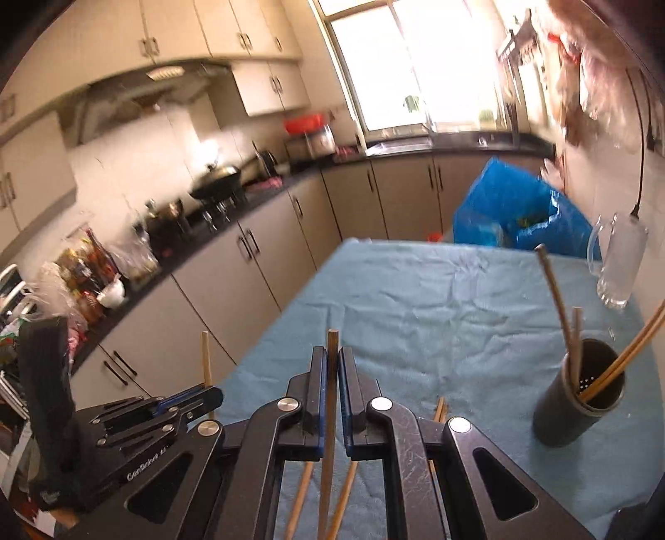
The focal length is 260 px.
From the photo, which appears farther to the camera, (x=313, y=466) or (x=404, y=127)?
(x=404, y=127)

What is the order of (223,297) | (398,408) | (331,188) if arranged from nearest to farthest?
(398,408)
(223,297)
(331,188)

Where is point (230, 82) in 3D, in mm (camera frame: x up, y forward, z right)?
(1296, 1124, -609)

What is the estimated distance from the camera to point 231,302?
42.80 inches

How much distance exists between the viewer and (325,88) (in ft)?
5.20

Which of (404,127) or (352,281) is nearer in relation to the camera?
(352,281)

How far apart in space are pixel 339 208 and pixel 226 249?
35.58 inches

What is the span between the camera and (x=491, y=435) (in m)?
0.20

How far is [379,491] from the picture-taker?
0.19 m

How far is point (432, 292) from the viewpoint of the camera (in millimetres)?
408

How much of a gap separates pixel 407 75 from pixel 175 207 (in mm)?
1805

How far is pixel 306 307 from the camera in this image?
46.9 centimetres

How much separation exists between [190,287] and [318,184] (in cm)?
103.5

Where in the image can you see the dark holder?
(575, 402)

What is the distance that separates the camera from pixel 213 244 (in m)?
0.97

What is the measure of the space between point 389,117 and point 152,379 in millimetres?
2240

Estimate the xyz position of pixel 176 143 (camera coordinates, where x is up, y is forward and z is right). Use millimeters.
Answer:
(888, 1174, -924)

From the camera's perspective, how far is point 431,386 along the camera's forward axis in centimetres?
27.7
